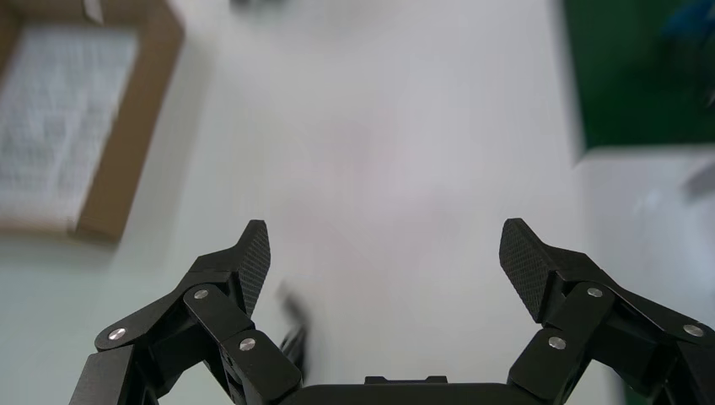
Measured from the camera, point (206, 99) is 340 mm away.
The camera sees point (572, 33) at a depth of 331 mm.
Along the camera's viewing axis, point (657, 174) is 285 mm out.
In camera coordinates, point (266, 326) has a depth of 279 mm.
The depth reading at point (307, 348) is 272 mm.
